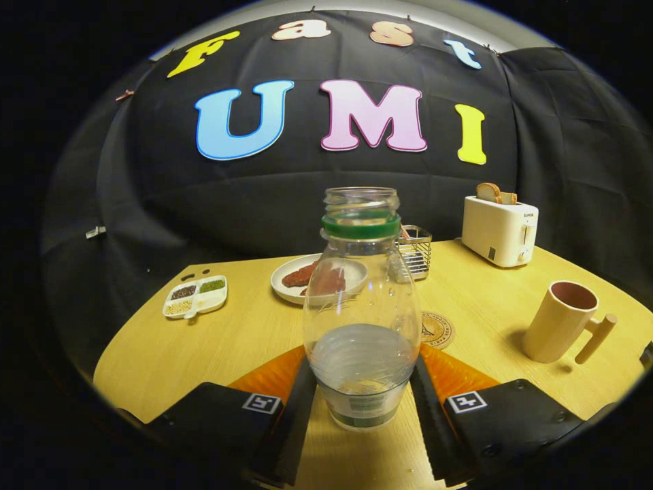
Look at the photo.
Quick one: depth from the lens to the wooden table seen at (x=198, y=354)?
around 25.5 cm

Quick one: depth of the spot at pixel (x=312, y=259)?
around 54.8 cm

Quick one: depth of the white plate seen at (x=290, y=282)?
around 45.7 cm

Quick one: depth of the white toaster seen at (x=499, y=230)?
around 40.1 cm

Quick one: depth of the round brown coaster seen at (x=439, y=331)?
around 25.7 cm

